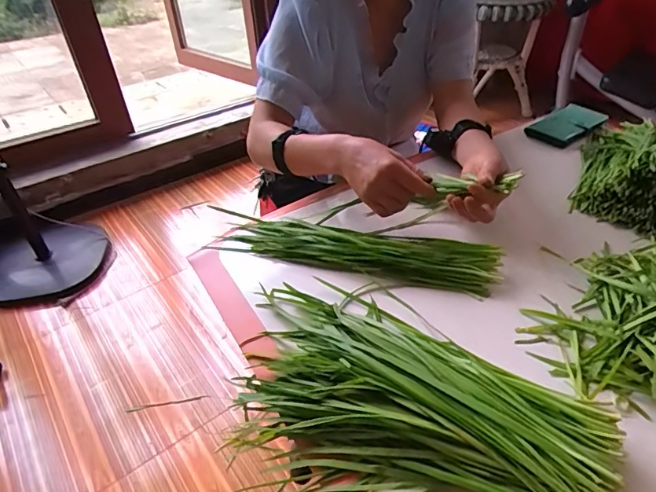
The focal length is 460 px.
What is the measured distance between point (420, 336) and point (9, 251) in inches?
69.63

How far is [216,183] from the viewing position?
194.8cm

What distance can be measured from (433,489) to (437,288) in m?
0.23

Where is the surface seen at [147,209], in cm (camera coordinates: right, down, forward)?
(-72.8, -14.7, 187.5)

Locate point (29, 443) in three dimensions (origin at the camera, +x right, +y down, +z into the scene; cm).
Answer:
(-77.3, 51.2, 121.1)

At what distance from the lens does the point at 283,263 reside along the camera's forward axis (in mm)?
583

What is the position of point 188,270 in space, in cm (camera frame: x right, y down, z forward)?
(-48.0, 8.5, 159.5)

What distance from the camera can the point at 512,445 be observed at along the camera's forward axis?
0.36 meters

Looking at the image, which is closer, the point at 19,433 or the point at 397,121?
the point at 397,121

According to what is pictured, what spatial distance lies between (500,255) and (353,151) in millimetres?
230

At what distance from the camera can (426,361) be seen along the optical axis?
0.43 m

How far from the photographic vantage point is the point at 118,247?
5.586 feet

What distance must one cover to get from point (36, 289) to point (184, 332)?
2.142 ft

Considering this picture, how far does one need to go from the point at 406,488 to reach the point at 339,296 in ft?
0.73

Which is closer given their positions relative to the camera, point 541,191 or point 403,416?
point 403,416

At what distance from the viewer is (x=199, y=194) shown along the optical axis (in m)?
1.94

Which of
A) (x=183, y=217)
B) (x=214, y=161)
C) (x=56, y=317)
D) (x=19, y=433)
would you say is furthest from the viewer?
(x=214, y=161)

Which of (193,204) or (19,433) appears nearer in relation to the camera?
(19,433)

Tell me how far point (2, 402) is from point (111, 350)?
300mm

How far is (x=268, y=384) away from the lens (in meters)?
0.45

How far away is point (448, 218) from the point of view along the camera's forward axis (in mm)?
636

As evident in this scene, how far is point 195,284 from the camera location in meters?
1.58

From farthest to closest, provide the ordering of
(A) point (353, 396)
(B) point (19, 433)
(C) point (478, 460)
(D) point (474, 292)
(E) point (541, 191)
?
1. (B) point (19, 433)
2. (E) point (541, 191)
3. (D) point (474, 292)
4. (A) point (353, 396)
5. (C) point (478, 460)
